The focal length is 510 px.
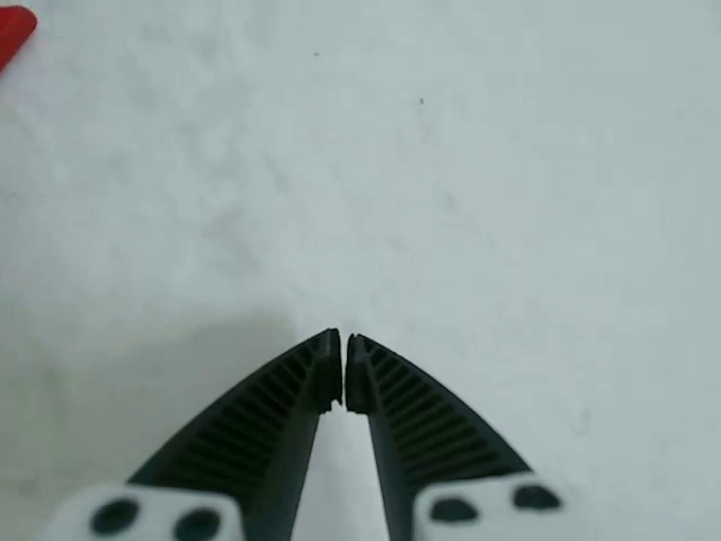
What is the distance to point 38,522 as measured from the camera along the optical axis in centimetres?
13.5

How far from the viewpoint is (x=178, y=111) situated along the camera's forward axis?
0.142 meters

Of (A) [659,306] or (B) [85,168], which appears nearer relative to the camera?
(B) [85,168]

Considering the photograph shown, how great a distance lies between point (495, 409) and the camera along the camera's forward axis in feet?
0.511

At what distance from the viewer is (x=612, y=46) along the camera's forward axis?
16.5cm

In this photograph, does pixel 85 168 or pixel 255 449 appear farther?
pixel 85 168

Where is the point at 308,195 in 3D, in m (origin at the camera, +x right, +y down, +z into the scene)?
(-0.013, -0.019, 0.146)

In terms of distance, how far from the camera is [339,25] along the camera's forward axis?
0.490 feet

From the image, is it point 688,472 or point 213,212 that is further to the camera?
point 688,472

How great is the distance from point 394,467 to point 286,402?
26 mm

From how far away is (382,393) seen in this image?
0.103 metres

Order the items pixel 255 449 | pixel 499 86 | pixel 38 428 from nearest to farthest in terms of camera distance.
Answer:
pixel 255 449
pixel 38 428
pixel 499 86

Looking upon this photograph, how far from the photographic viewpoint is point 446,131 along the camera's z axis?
0.154 metres

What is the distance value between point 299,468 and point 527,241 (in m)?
0.098

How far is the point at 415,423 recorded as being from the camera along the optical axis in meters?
0.095

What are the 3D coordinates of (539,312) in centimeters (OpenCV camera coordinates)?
(5.7, 1.5, 15.8)

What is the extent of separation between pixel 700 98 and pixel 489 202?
0.083 metres

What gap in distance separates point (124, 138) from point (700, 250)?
0.593ft

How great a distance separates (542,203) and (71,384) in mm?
145

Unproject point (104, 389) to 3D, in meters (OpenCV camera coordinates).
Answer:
(-0.067, 0.034, 0.138)

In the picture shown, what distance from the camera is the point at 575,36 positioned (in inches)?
6.39

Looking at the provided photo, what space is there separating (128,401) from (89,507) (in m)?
0.070

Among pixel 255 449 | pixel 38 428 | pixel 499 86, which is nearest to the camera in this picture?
pixel 255 449
